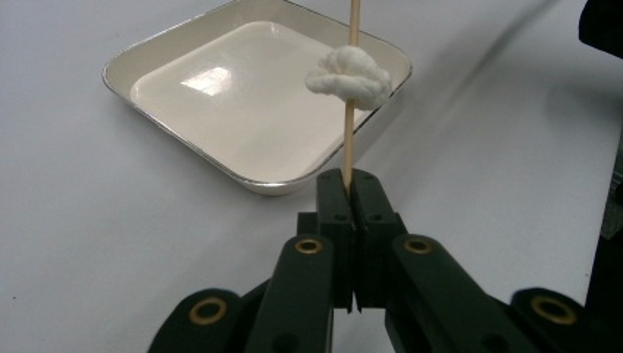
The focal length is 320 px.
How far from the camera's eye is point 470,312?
2.02 inches

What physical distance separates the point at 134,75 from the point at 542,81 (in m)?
0.290

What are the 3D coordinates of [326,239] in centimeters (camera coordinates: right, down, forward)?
(0.3, 1.4, 7.4)

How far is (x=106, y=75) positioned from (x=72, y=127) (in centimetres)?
3.5

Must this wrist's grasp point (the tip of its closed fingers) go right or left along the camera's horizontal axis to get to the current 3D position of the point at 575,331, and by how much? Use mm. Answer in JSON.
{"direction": "right", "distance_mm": 33}

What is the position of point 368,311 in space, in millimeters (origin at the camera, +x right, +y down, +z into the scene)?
(22, 53, 126)

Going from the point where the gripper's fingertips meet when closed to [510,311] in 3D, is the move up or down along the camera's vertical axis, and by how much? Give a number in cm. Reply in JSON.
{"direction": "down", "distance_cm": 1.7}

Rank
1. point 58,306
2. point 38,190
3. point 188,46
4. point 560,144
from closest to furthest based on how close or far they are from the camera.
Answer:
1. point 58,306
2. point 38,190
3. point 560,144
4. point 188,46

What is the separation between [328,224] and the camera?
0.078 metres

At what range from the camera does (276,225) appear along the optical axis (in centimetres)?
15.1

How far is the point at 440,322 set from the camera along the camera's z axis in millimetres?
50

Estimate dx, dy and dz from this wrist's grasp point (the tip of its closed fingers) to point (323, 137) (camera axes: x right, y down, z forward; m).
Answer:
(-0.003, -0.030, 0.073)

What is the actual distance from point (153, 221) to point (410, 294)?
12.7 centimetres

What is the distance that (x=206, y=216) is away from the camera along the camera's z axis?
0.497ft

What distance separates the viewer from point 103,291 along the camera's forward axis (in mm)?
128

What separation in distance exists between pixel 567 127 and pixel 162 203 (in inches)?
9.88

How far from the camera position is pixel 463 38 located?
273 mm

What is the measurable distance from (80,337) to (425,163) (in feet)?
0.579

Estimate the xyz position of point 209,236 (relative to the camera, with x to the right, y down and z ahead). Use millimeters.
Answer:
(-47, 27, 145)

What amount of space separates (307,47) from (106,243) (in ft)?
0.609

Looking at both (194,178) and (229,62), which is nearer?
(194,178)

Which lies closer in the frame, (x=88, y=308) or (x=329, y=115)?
(x=88, y=308)

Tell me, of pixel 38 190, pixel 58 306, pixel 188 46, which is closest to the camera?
pixel 58 306

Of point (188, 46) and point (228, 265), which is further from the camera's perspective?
point (188, 46)

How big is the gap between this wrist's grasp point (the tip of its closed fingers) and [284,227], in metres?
0.046

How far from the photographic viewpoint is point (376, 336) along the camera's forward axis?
12.4 cm

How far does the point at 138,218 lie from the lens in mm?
148
